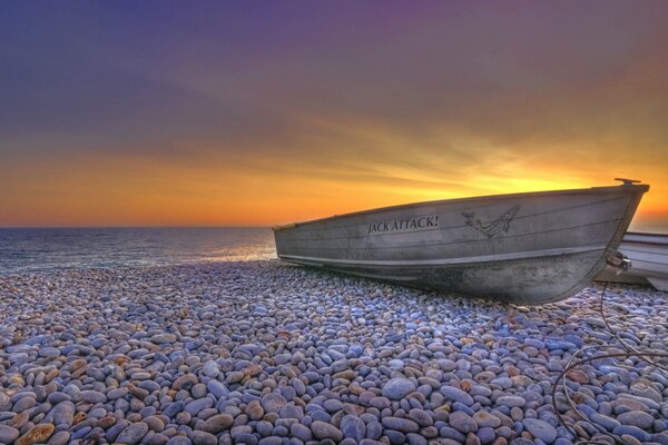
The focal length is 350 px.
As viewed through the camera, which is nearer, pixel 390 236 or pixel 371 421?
pixel 371 421

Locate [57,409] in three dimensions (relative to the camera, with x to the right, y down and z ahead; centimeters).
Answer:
(-207, 141, 264)

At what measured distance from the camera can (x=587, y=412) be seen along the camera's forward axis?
2676mm

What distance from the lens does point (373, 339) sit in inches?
164

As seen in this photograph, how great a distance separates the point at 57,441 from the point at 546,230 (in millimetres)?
5469

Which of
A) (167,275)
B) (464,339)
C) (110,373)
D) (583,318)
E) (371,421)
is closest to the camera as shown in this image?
(371,421)

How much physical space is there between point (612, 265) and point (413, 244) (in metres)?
2.75

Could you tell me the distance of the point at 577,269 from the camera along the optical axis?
185 inches

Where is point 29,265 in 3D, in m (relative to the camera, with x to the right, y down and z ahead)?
(-15.31, 2.16, 17.69)

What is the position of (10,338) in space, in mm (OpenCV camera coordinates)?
(-3836, 1380, 4172)

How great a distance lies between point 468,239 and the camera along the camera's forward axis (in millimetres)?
5445

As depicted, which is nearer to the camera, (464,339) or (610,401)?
(610,401)

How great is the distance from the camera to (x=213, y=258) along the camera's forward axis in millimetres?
21219

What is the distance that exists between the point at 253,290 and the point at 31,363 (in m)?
3.91

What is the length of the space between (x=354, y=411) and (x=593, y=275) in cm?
387

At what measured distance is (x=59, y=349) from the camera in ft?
12.5

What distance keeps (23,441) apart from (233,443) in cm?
136

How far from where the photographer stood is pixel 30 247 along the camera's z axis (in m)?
30.9

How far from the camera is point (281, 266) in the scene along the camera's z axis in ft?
38.5

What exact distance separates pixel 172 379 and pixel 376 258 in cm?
456

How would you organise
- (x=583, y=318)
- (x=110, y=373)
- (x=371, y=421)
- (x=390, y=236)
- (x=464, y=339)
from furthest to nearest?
(x=390, y=236) → (x=583, y=318) → (x=464, y=339) → (x=110, y=373) → (x=371, y=421)

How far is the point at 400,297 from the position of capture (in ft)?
20.9

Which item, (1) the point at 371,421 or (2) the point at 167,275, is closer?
(1) the point at 371,421
